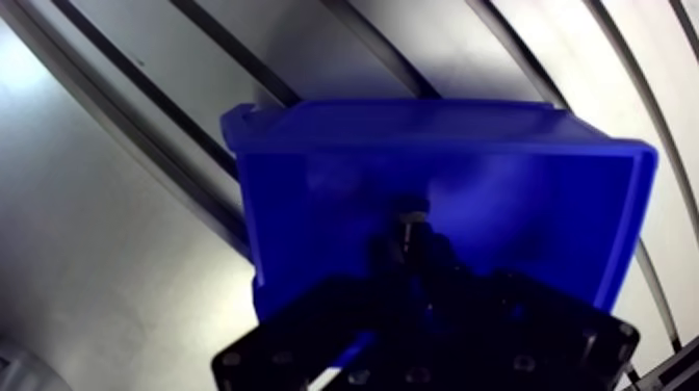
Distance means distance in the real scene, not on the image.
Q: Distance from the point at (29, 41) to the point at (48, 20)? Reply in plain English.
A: ~1.7cm
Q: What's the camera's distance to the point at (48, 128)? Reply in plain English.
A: 20.2cm, roughly.
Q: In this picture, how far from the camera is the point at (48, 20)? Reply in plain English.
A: Its depth is about 18.1cm.
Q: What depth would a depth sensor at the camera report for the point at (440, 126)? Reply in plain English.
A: 13.3cm, roughly.
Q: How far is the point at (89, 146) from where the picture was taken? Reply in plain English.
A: I'd say 20.5cm.
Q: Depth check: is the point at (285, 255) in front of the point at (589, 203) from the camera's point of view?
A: No
